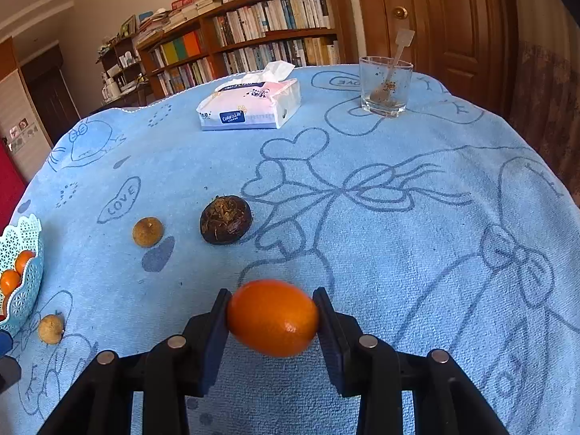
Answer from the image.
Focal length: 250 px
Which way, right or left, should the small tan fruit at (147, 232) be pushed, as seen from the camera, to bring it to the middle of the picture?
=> right
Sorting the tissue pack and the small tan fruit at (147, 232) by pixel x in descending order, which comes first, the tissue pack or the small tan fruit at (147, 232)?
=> the tissue pack
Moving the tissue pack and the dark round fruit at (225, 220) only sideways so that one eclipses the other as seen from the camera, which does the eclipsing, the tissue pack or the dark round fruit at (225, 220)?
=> the dark round fruit
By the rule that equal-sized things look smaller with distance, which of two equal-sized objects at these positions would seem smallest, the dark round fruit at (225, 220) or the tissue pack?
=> the tissue pack
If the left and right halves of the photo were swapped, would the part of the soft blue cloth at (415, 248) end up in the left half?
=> yes
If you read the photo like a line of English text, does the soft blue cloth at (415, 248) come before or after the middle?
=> after
